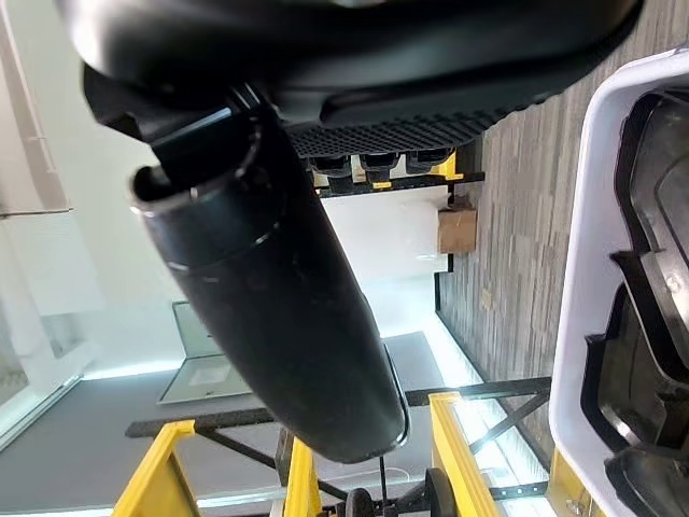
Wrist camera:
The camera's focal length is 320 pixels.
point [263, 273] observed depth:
63 millimetres.
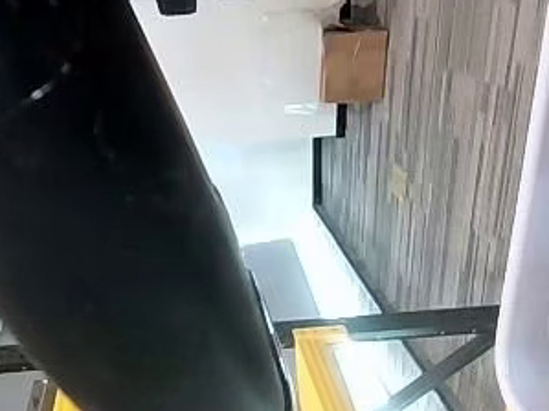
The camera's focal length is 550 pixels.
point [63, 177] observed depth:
61 millimetres.
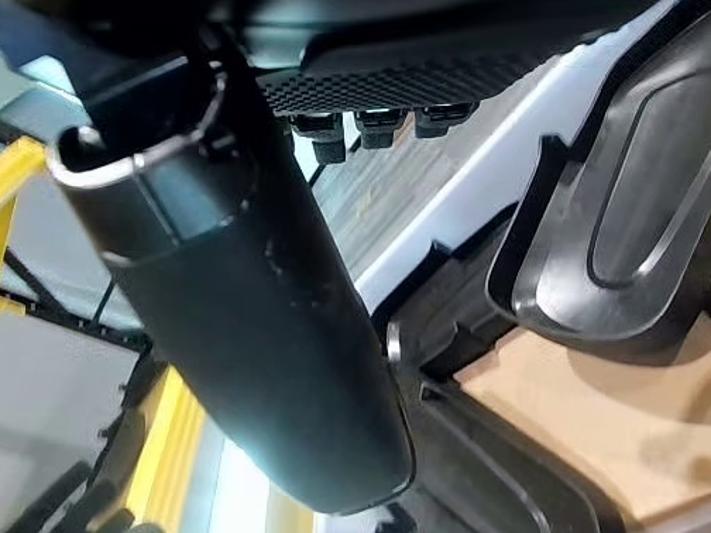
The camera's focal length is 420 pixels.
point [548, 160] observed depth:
379 millimetres.
